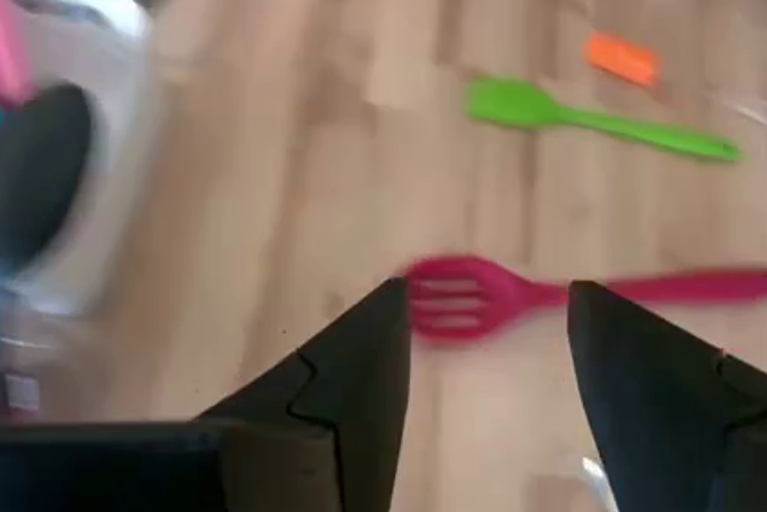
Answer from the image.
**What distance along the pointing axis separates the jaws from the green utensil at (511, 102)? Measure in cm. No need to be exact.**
approximately 35 cm

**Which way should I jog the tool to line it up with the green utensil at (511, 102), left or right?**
right

